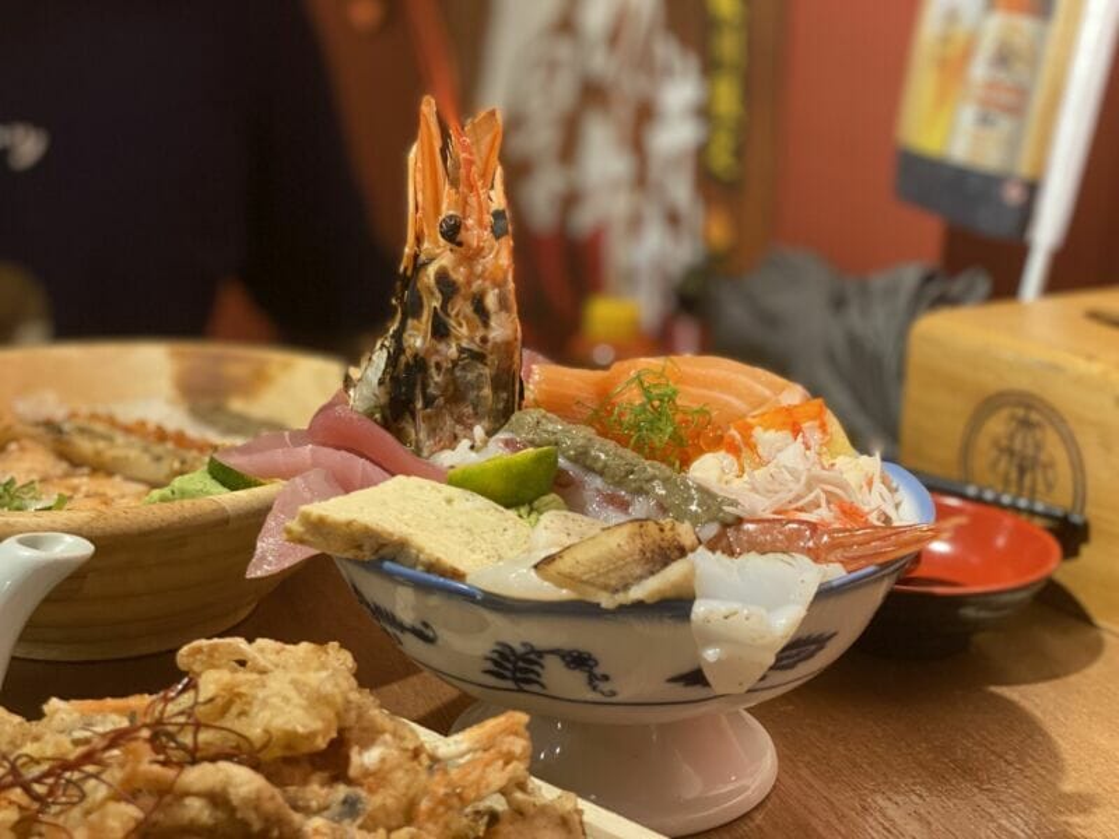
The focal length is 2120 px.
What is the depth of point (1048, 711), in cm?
67.8
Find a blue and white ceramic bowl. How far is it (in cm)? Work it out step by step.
Position in the image: (606, 641)
Endpoints: (400, 645), (866, 624)
Span in the image = √((866 − 400)² + (645 − 624)²) = 466 px
Actual span ≈ 12.6 cm
Depth = focal length × actual span / span in the image = 2120 × 12.6 / 466 = 57.3 cm
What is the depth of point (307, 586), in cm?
75.7
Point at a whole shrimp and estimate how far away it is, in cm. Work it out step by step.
Position in the image: (448, 295)
Endpoints: (431, 452), (467, 122)
Span in the image = √((467 − 431)² + (452 − 122)²) = 332 px
Actual span ≈ 10.2 cm
Depth = focal length × actual span / span in the image = 2120 × 10.2 / 332 = 65.1 cm
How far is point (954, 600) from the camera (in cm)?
68.3
